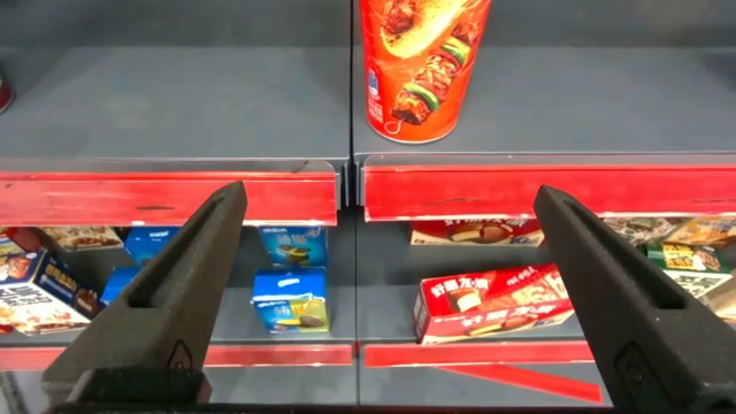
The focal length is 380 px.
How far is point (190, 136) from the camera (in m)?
0.28
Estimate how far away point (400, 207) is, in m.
0.26
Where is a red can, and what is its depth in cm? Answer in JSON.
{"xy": [420, 63], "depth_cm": 21.3}
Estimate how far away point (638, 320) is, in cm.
7.7
